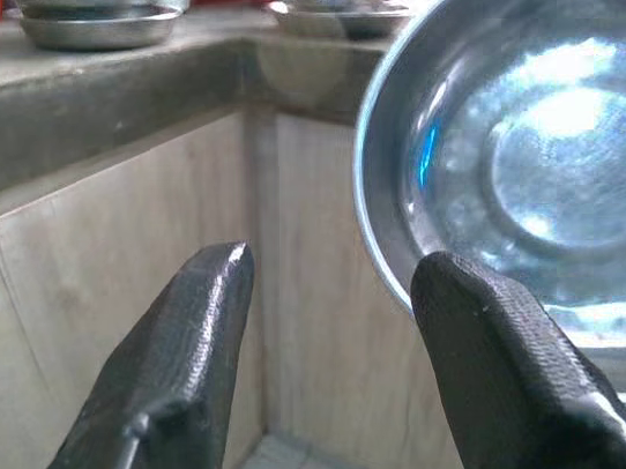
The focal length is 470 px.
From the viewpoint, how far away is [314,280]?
74.6 cm

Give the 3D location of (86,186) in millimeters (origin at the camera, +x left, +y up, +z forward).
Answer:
(214, 45, 438)

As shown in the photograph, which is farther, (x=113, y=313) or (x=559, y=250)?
(x=113, y=313)

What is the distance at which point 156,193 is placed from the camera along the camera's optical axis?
1.707 ft

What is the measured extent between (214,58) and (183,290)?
0.516 meters

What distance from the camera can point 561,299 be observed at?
0.180 metres

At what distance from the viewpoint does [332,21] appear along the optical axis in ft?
1.739

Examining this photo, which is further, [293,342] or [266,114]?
[293,342]

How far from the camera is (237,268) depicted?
0.087m

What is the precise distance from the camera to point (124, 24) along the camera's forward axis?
45.6 cm

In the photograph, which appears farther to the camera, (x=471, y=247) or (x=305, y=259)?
(x=305, y=259)

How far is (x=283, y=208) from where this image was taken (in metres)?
0.702

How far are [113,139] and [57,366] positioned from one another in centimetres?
23.9

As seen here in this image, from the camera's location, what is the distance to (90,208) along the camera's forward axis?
45.1cm

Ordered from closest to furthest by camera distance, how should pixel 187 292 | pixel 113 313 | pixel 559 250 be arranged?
pixel 187 292, pixel 559 250, pixel 113 313

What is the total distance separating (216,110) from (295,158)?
13.0cm

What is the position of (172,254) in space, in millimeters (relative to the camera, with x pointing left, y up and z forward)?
(172, -25, 577)

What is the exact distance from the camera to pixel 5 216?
1.247 ft

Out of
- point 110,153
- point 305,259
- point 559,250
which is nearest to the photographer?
point 559,250

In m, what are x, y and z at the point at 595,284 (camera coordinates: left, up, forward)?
(-0.104, -0.019, 0.177)

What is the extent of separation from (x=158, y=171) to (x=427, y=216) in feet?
1.273

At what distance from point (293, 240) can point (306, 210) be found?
6.4 cm
